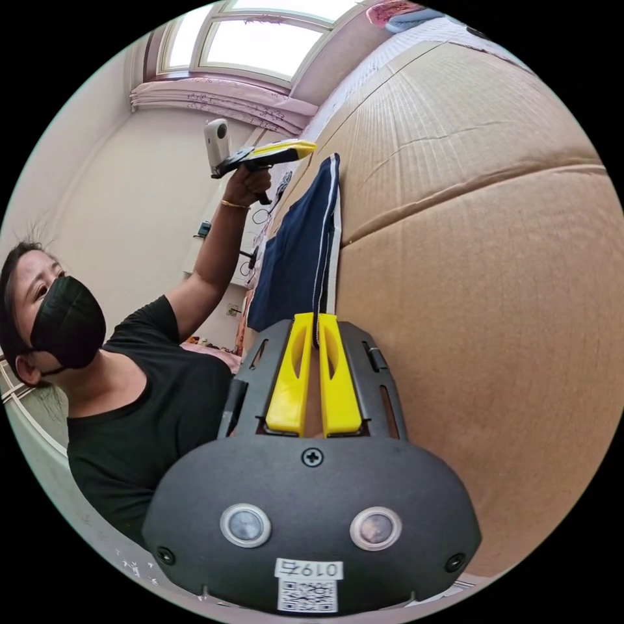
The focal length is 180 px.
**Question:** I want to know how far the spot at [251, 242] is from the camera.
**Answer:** about 2539 millimetres

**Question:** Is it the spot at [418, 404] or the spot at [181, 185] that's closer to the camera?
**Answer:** the spot at [418, 404]

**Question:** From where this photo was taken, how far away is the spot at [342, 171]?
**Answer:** about 447 millimetres

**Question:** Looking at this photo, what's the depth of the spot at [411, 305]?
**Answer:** about 194 millimetres

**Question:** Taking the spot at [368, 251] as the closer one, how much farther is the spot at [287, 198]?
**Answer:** about 1003 millimetres

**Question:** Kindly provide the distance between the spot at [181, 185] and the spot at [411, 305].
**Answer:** about 3922 millimetres

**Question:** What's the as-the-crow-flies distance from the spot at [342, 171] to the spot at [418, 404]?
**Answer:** about 605 millimetres

